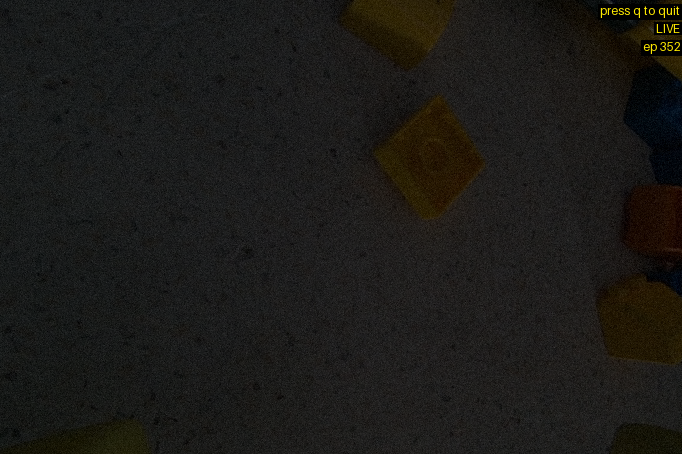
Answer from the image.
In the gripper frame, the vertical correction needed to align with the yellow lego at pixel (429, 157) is 4 centimetres up.
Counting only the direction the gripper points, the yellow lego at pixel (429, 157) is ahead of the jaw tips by 9 centimetres.
